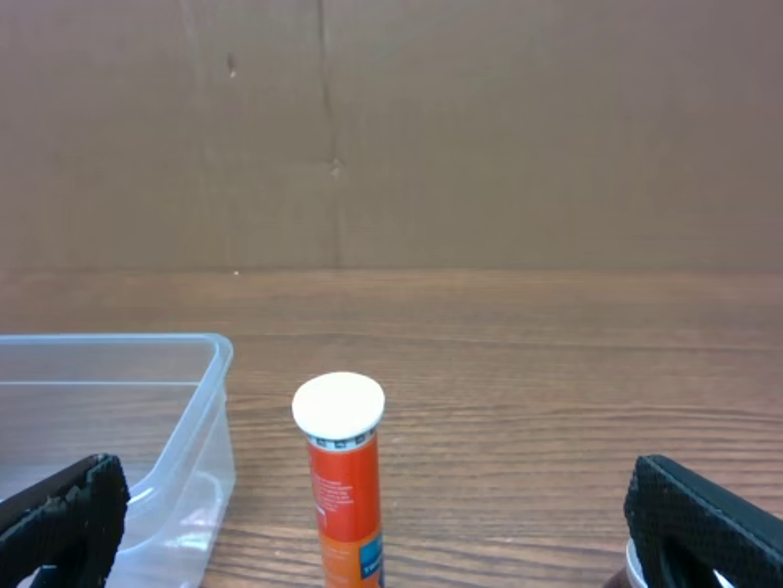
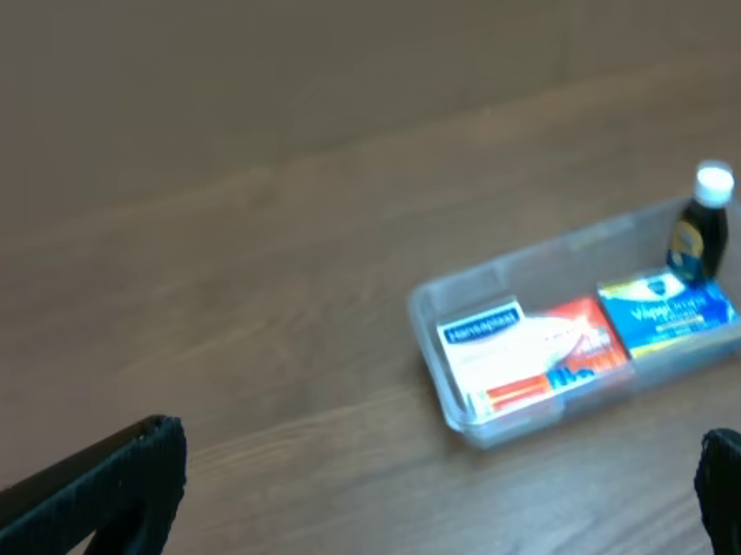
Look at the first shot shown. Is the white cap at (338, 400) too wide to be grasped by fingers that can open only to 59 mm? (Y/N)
N.
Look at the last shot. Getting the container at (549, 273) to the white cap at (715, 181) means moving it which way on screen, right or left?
Right.
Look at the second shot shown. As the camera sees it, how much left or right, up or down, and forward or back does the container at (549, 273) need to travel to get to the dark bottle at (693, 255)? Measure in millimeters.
Right 130 mm, up 18 mm, back 24 mm.
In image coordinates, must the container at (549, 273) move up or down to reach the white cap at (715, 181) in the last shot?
Up.
